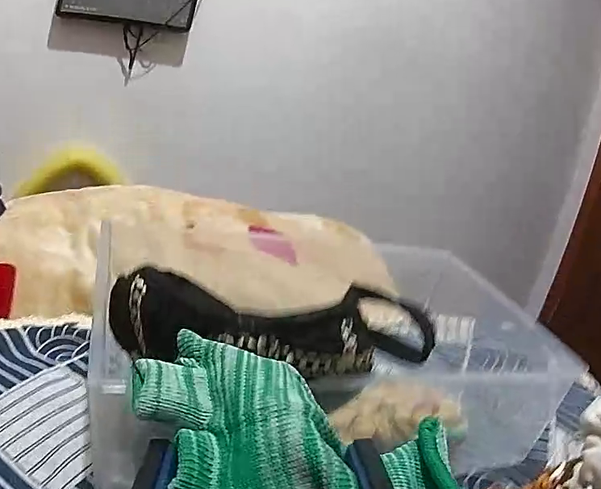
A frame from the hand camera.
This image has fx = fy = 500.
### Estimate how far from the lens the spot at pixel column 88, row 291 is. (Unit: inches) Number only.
22.3

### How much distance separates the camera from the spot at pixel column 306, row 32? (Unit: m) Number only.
1.531

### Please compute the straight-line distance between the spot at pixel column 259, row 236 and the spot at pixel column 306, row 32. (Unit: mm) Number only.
990

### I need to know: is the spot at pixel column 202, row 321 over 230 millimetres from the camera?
No.

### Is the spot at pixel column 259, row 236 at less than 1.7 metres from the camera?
Yes.

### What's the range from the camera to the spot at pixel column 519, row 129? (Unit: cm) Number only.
198.1

